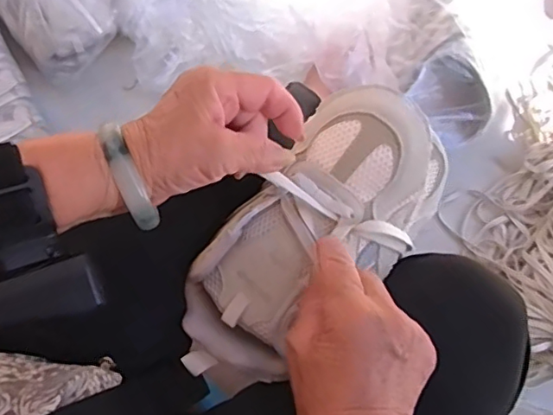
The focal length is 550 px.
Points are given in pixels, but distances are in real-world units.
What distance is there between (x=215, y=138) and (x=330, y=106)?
124mm

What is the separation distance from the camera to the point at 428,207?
47.5 cm

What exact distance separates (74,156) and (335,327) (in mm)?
162

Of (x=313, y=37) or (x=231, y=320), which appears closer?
(x=231, y=320)

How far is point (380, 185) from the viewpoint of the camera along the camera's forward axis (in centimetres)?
37.7

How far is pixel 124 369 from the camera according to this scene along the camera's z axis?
1.144 ft

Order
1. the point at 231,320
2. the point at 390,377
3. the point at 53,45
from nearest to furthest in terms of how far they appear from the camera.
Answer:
the point at 390,377 < the point at 231,320 < the point at 53,45

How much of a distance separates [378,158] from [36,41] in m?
0.592

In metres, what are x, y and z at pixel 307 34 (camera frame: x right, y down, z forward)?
(0.042, -0.241, 0.770)

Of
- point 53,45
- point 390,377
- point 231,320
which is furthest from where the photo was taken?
point 53,45

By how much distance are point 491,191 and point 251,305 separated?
0.559 meters

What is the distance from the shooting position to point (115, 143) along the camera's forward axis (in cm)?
29.0

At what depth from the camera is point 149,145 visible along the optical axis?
0.290 metres

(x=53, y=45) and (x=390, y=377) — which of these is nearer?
(x=390, y=377)

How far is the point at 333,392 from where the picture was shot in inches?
10.88

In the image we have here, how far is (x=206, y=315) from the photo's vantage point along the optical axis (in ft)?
1.316

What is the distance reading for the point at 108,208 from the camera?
30.0 centimetres

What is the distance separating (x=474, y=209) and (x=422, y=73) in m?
0.221

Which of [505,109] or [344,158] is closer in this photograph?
[344,158]

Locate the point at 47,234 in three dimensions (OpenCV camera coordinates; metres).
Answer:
(-0.123, 0.015, 0.289)

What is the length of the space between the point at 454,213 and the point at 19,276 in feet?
2.135

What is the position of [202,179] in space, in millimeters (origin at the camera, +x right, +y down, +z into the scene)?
(-41, -16, 304)

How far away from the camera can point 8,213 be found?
10.42 inches
